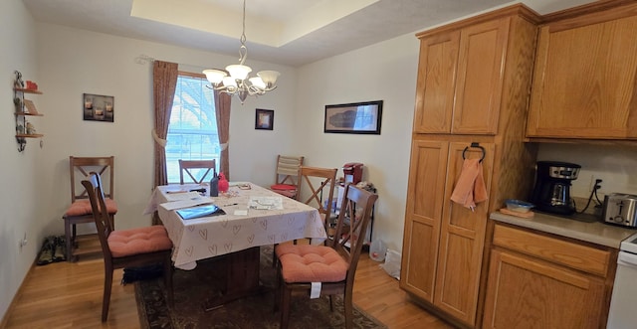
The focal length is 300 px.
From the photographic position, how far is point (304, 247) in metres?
2.22

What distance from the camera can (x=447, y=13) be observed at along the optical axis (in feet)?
8.34

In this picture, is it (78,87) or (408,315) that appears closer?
(408,315)

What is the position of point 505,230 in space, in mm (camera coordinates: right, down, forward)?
(1186, 417, 1902)

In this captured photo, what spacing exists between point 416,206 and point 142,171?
3302 mm

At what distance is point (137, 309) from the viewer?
86.1 inches

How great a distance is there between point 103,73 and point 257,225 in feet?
9.61

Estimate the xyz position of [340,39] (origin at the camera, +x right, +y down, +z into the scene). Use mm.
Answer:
(247, -1386, 3309)

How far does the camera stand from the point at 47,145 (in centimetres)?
325

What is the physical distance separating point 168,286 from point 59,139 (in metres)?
2.44

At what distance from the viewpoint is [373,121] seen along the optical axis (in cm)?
343

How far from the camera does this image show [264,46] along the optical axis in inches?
147

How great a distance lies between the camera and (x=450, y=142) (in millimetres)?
2182

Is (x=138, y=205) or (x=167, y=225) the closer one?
(x=167, y=225)

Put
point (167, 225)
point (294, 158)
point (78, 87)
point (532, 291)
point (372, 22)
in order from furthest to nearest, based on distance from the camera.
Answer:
point (294, 158)
point (78, 87)
point (372, 22)
point (167, 225)
point (532, 291)

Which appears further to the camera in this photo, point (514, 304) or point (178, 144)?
point (178, 144)

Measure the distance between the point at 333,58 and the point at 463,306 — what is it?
3.23 metres

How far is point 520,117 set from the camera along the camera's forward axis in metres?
2.01

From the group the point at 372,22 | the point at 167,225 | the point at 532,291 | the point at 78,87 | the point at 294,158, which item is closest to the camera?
the point at 532,291

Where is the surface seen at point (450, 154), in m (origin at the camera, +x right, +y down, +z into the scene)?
(0.96, -0.07, 2.18)

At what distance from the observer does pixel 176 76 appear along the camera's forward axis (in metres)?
3.78

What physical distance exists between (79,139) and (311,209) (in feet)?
9.74

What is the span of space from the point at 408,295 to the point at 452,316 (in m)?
0.44
